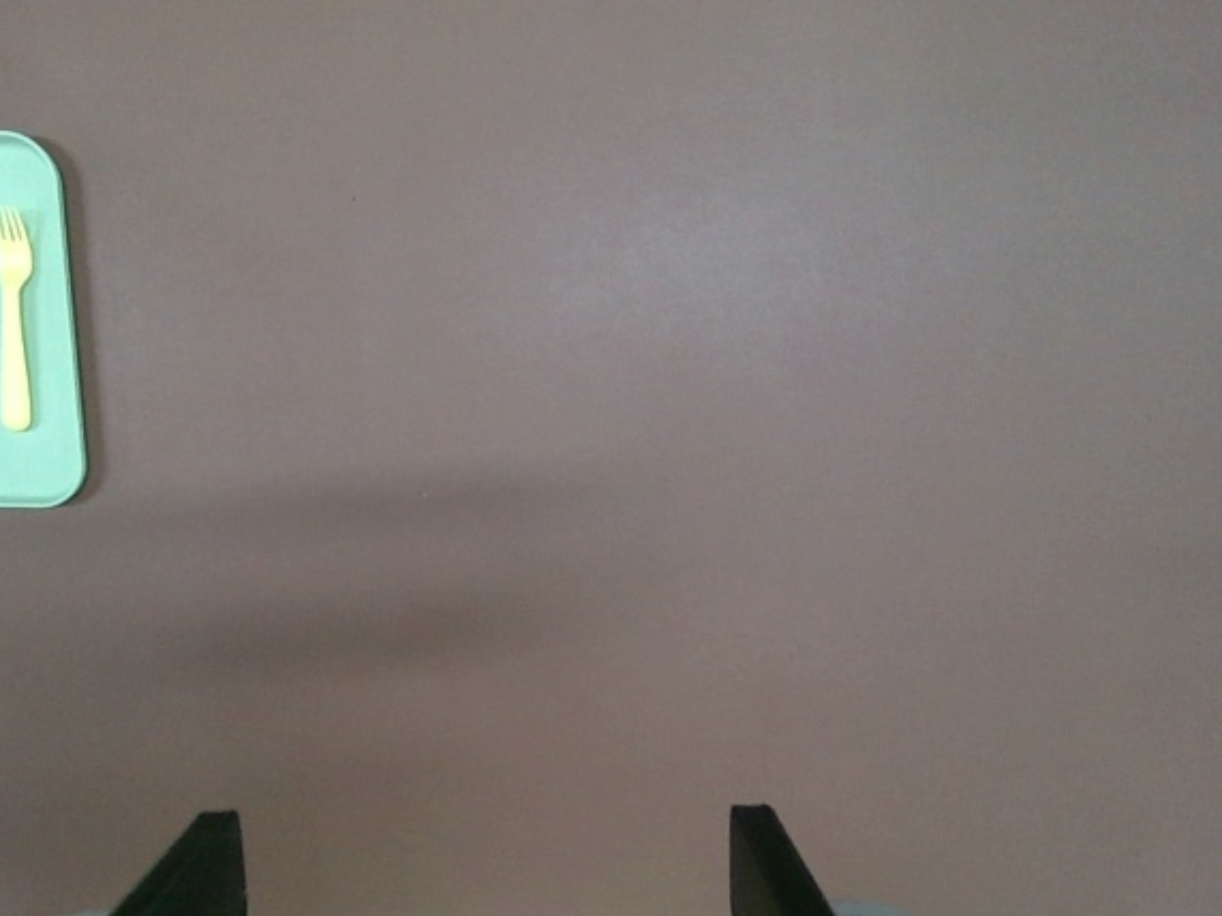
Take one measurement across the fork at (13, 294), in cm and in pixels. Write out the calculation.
Actual size ≈ 15.8 cm
Opposite edges: (10, 207), (20, 430)
Size in pixels = √((20 − 10)² + (430 − 207)²) = 223 px
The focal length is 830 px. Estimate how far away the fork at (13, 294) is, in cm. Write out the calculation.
Distance from the camera = focal length × actual size / size in pixels = 830 × 15.8 / 223 = 58.8 cm
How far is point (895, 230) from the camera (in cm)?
57.1
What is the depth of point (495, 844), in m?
0.67
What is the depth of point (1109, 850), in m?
0.65
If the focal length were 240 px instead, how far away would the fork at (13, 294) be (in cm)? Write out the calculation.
Distance from the camera = focal length × actual size / size in pixels = 240 × 15.8 / 223 = 17.0 cm
